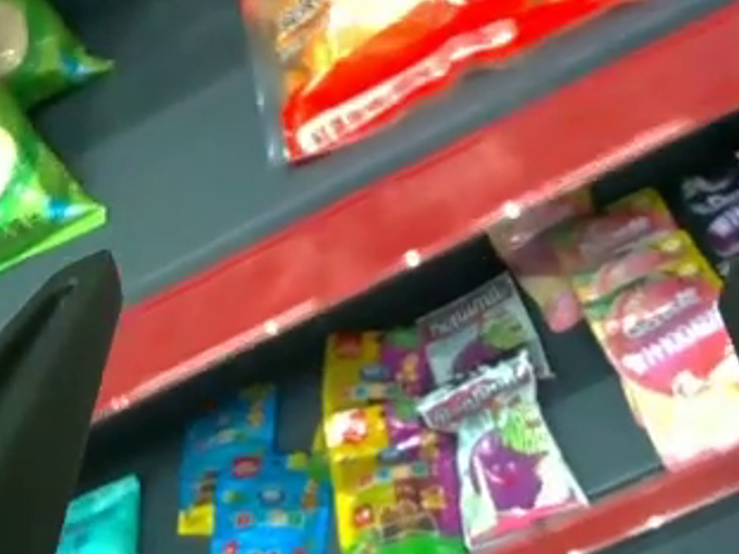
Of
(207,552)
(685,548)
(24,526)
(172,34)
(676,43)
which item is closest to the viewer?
(24,526)

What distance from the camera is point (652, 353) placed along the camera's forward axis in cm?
65.9

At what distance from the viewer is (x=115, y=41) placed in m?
0.52

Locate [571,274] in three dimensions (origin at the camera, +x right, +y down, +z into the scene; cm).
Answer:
(19.2, 0.0, 74.6)

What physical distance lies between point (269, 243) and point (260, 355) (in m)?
0.51

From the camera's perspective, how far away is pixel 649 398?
65.4cm

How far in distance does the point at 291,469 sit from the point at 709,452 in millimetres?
371

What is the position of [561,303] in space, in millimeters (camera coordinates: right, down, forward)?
(181, 26, 737)

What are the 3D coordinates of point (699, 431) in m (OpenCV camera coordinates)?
(0.268, 0.126, 0.630)

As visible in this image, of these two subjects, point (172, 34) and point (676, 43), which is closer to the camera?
point (676, 43)

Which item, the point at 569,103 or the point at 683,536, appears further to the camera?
the point at 683,536

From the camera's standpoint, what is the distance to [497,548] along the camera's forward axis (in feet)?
2.10

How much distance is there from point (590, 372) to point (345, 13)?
45.4 centimetres

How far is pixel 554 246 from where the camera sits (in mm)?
783

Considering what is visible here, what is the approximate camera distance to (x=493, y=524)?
64.1 cm

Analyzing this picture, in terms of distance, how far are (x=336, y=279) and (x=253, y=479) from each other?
0.45 m

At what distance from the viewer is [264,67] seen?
1.234ft

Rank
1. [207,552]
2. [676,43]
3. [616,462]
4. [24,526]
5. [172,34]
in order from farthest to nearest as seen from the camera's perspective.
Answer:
[207,552] → [616,462] → [172,34] → [676,43] → [24,526]

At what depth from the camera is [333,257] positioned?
13.66 inches

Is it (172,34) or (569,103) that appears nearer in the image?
(569,103)

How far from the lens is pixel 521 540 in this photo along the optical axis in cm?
63.6

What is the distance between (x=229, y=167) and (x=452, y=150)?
116 millimetres

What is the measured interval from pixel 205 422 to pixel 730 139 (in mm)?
597
